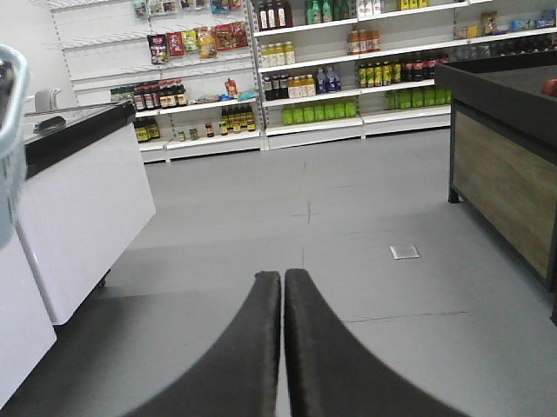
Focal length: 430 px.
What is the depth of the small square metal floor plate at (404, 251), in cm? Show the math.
True size ≈ 11.3 cm
Edge pixels: (392, 252), (417, 250)
Apparent size = sqrt((417 - 392)^2 + (252 - 250)^2) = 25 px
Depth = focal length * true size / apparent size = 430 * 11.3 / 25 = 194.4 cm
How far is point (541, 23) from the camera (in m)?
3.749
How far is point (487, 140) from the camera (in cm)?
180.2
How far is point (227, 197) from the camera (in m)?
2.987
